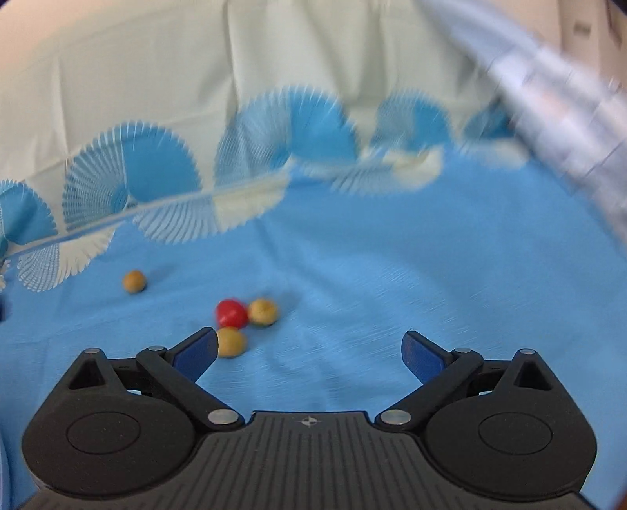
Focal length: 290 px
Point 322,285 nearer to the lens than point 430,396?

No

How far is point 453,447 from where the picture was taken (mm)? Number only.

44

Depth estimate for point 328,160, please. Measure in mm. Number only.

492

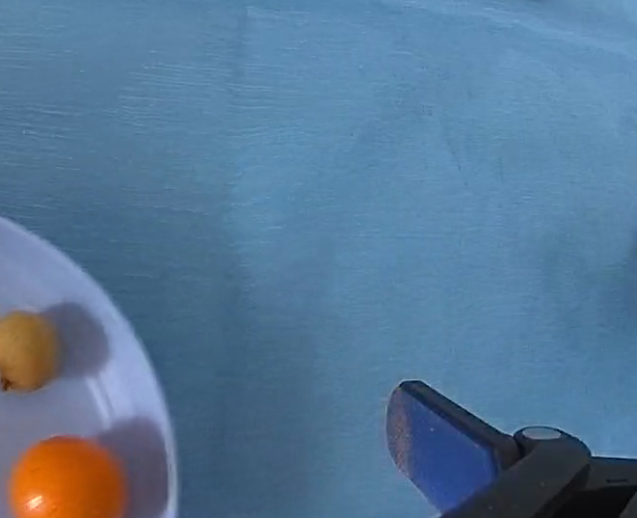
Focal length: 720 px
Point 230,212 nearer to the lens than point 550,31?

Yes

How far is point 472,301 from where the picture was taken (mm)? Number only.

284

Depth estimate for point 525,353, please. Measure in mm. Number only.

283

